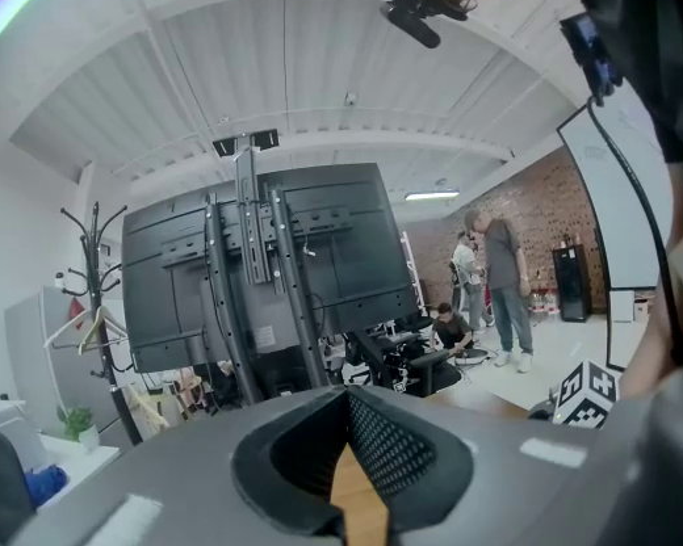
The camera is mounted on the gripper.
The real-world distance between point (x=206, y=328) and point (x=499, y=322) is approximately 2252mm.
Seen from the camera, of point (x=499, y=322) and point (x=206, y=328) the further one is point (x=499, y=322).
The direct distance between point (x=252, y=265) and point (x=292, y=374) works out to 724mm.
